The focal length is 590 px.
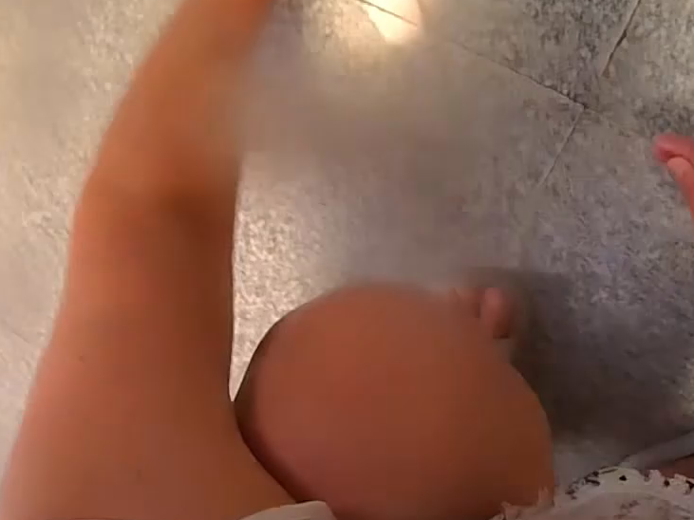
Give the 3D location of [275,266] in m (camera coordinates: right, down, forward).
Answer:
(-0.074, 0.008, 0.604)

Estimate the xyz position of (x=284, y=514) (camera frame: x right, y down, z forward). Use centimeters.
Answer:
(-2.0, 7.9, 16.7)

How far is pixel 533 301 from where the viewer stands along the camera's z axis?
0.576 meters

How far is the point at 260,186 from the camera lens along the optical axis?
1.849 feet

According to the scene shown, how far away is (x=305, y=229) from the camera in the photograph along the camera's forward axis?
0.574m

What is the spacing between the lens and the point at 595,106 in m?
0.473

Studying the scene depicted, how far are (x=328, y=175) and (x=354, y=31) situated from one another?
0.449 feet

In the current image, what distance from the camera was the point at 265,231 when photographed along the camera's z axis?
1.924 feet

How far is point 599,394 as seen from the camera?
2.071 ft

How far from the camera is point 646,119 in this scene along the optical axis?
1.547 ft

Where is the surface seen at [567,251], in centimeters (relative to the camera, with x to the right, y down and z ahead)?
(21.4, -0.4, 54.6)

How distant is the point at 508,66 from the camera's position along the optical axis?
1.535 feet

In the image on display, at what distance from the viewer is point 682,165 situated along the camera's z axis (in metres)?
0.381
